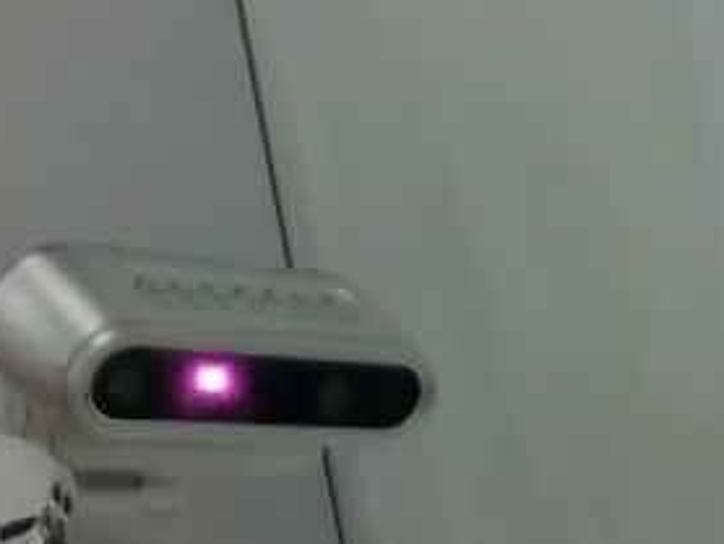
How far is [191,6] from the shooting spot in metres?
2.058

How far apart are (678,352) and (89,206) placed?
1035 mm

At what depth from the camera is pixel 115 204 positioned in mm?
2051

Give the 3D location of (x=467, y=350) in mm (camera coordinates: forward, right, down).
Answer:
(1590, 106, 79)

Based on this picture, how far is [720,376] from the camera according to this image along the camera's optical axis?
1.155 meters

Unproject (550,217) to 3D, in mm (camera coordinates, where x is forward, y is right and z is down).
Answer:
(1373, 165, -48)

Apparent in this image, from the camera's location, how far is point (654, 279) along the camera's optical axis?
4.022 feet

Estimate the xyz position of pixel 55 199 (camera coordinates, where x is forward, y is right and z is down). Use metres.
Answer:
(2.042, -0.383, -0.090)

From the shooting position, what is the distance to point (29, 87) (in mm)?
2032

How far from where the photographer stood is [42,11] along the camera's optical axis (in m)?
2.033

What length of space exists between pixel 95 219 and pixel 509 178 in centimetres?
77.0

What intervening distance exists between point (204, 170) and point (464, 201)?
608 millimetres

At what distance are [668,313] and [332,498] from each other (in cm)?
97.4

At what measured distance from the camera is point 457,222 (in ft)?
5.141

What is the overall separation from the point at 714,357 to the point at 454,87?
0.465 m

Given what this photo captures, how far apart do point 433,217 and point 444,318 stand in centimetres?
10.7

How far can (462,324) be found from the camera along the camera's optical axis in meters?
1.593

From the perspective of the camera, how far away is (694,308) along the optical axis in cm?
117.4
